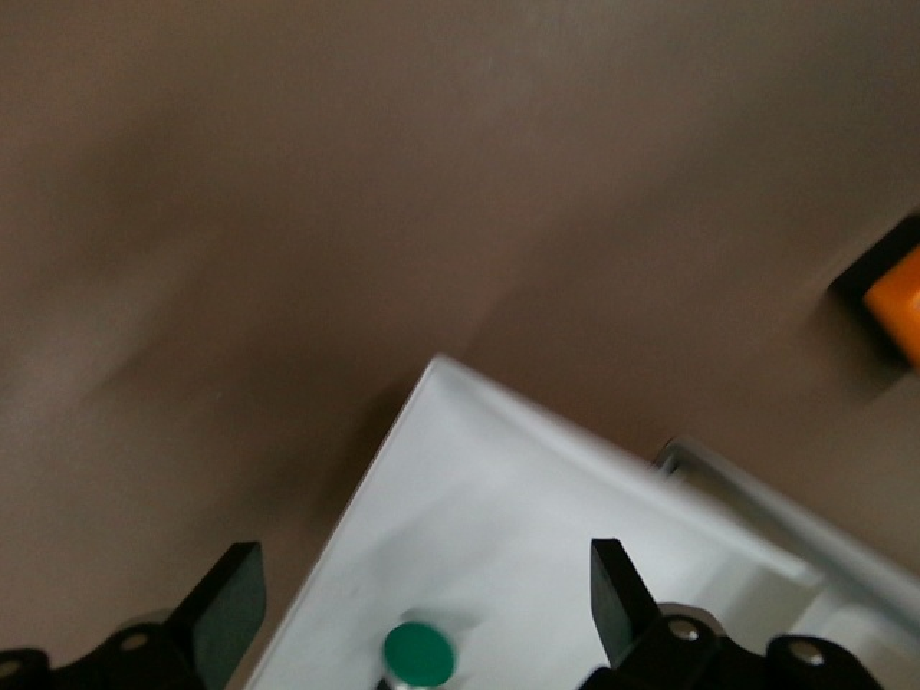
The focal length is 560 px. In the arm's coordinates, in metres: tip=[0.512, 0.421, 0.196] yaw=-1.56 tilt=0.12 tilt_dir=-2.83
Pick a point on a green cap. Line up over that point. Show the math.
Green cap: pixel (419, 651)
Spot straight below the gripper: (432, 372)
Offset right in the picture ≈ -0.010 m
Offset up in the picture ≈ -0.137 m
Picture right, in the arm's axes = (cos(yaw), sin(yaw)) = (cos(-1.56), sin(-1.56)) = (0.011, -1.000)
Picture up, in the arm's axes = (-sin(yaw), cos(yaw)) = (1.000, 0.011)
Move = offset right * picture right + offset up * picture up = -0.010 * (0.011, -1.000) + (-0.137) * (1.000, 0.011) = (-0.137, 0.008) m
Target = tip + move = (0.512, 0.421) + (-0.137, 0.008) = (0.375, 0.429) m
Distance to move = sqrt((-0.137)^2 + 0.008^2) = 0.137 m
Lined up already (within 0.02 m)? 0.137 >= 0.02, so no
